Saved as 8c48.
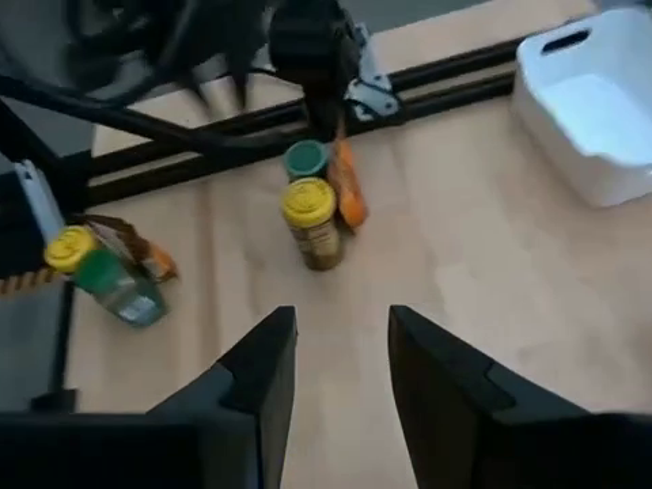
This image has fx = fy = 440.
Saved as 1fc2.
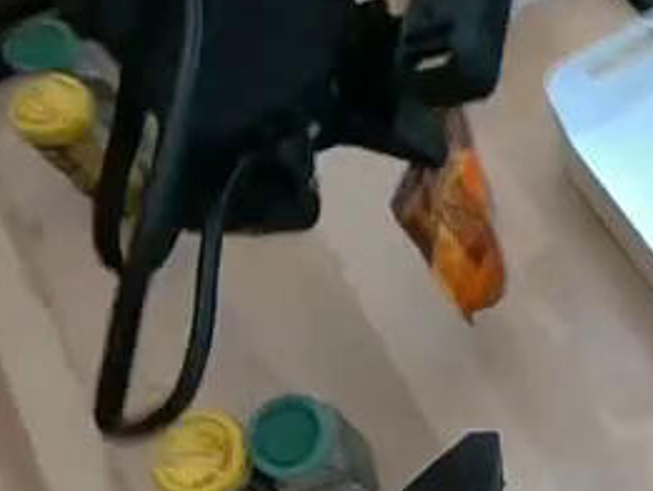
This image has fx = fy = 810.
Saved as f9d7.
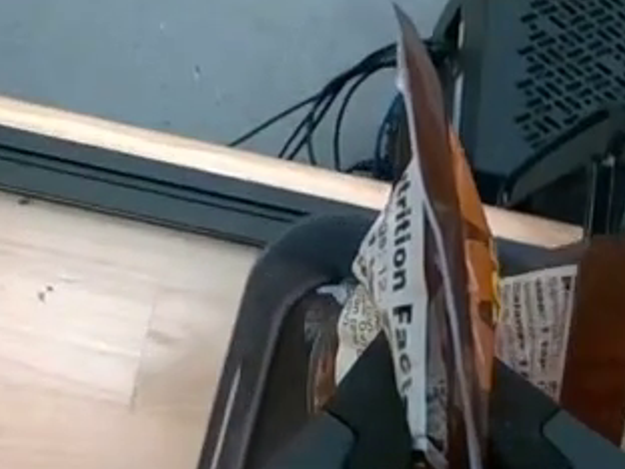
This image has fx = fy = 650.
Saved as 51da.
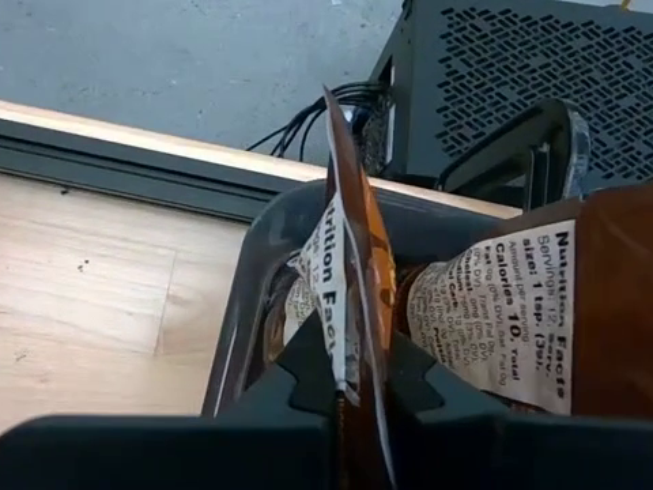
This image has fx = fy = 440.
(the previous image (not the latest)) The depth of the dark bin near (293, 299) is 6.2 inches.
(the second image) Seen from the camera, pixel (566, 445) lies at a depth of 18.8 inches.
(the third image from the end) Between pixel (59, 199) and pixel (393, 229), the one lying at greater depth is pixel (59, 199).
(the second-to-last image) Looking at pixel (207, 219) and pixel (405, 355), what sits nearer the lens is pixel (405, 355).
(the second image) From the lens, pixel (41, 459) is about 22.6 inches away.
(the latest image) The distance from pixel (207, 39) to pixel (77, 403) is 41.7 inches.
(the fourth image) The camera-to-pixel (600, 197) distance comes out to 3.5 inches.
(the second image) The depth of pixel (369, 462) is 19.6 inches.
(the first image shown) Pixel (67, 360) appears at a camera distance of 18.8 inches.
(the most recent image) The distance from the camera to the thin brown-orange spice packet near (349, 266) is 3.4 inches.
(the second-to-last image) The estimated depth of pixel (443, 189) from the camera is 3.4 inches.
